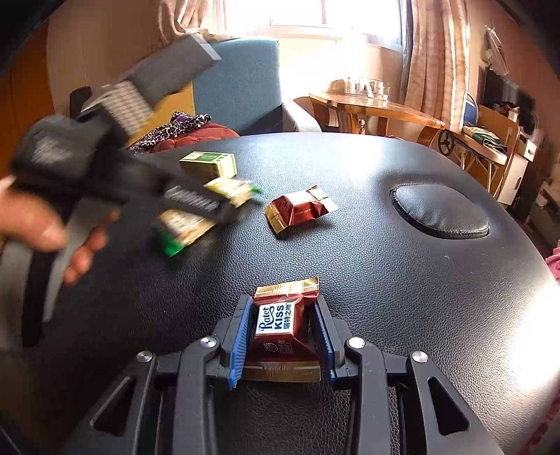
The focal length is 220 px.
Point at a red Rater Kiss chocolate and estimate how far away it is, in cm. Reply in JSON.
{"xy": [296, 207], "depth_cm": 17.6}
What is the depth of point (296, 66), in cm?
88.4
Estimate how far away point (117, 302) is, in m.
0.13
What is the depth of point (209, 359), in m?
0.07
